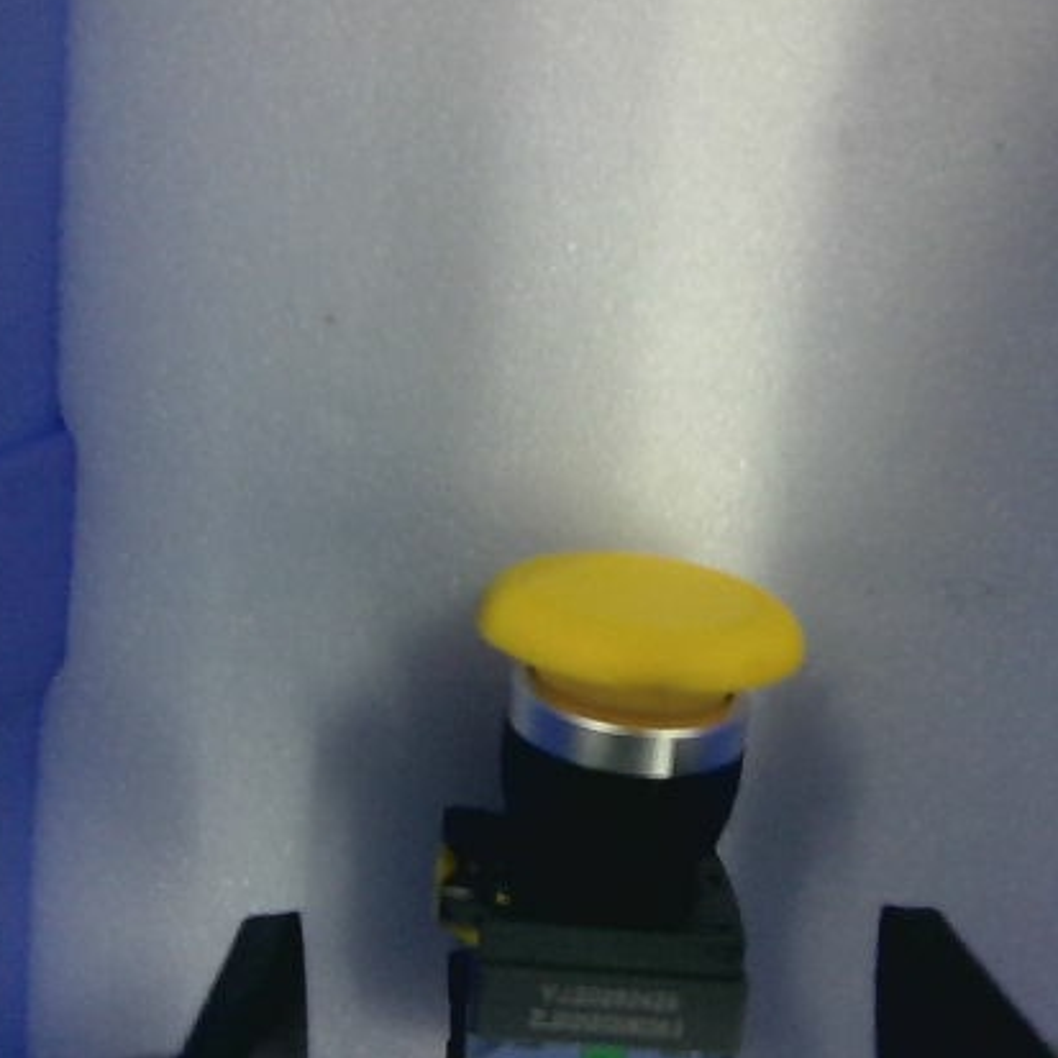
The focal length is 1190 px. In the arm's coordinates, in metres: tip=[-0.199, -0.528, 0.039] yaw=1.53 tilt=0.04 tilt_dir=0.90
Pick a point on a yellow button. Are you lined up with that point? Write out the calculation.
Yellow button: pixel (628, 636)
Where the gripper would land: (587, 961)
Error right in the image ≈ 0.005 m
Error up in the image ≈ 0.048 m
Image right, in the arm's axes = (cos(yaw), sin(yaw)) = (cos(1.53), sin(1.53)) = (0.041, 0.999)
Image up, in the arm's axes = (-sin(yaw), cos(yaw)) = (-0.999, 0.041)
Move = error right * image right + error up * image up = 0.005 * (0.041, 0.999) + 0.048 * (-0.999, 0.041) = (-0.048, 0.007) m
New position = tip + move = (-0.199, -0.528) + (-0.048, 0.007) = (-0.247, -0.521) m
Length of the move = sqrt((-0.048)^2 + 0.007^2) = 0.049 m
Lined up (within 0.02 m)? 0.049 >= 0.02, so no
